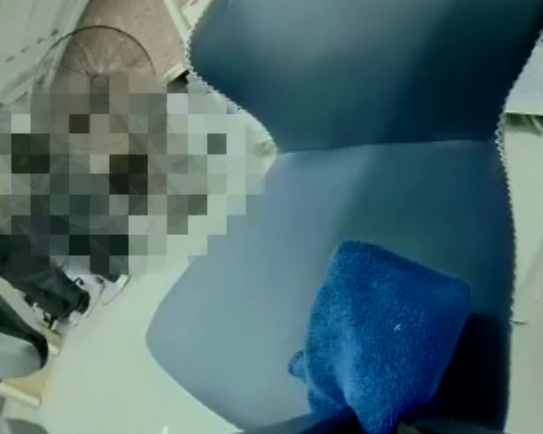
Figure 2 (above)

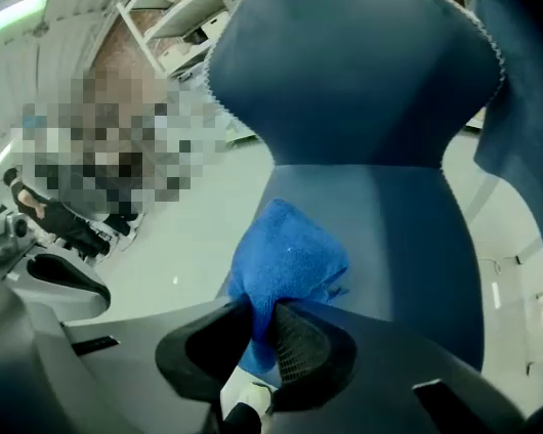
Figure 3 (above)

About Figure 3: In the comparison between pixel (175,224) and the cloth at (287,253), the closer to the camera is the cloth at (287,253).
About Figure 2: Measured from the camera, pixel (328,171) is 35.9 cm away.
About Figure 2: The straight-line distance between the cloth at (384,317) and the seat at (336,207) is 20.8 cm.
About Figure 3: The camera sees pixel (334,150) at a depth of 29.0 cm.
